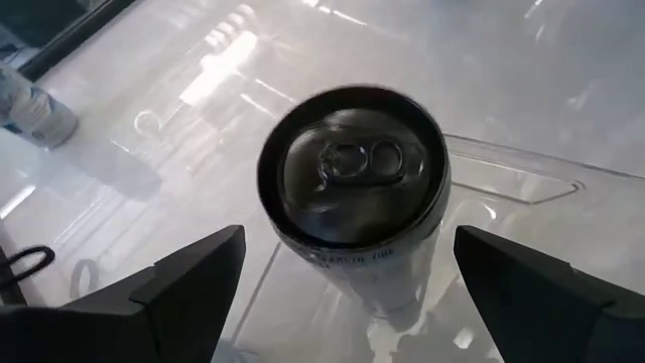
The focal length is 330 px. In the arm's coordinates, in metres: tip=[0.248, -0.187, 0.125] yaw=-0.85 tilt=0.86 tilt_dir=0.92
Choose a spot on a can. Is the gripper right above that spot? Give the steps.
Can: pixel (355, 164)
Spot straight below the gripper: (354, 241)
Gap right in the picture ≈ 0.005 m
Gap up in the picture ≈ 0.010 m
Picture right, in the arm's axes = (cos(yaw), sin(yaw)) = (cos(-0.85), sin(-0.85)) = (0.660, -0.751)
Picture up, in the arm's axes = (-sin(yaw), cos(yaw)) = (0.751, 0.660)
Move = gap right × picture right + gap up × picture up = 0.005 × (0.660, -0.751) + 0.010 × (0.751, 0.660) = (0.011, 0.003) m
Goal = tip + move = (0.248, -0.187) + (0.011, 0.003) = (0.259, -0.184) m
Distance to move = √(0.011² + 0.003²) = 0.011 m
Lined up (within 0.02 m)? 0.011 < 0.02, so yes
